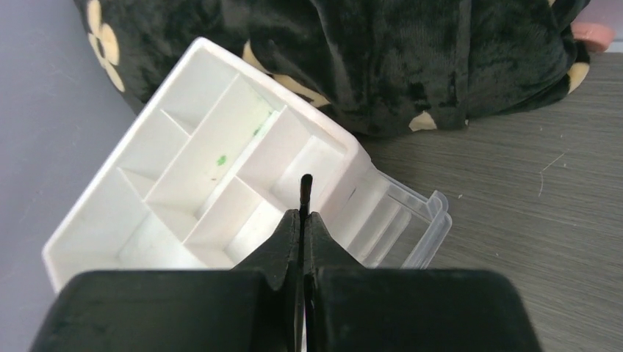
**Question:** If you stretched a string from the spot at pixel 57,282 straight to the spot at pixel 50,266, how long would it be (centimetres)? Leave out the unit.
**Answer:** 1.9

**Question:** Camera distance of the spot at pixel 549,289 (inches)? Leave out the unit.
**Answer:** 12.7

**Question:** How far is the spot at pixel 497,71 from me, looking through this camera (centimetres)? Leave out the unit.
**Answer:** 30.2

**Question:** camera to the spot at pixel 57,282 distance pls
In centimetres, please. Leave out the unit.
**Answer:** 25.3

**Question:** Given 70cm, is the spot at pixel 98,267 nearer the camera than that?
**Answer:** Yes

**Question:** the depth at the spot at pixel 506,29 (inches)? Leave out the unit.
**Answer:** 10.2

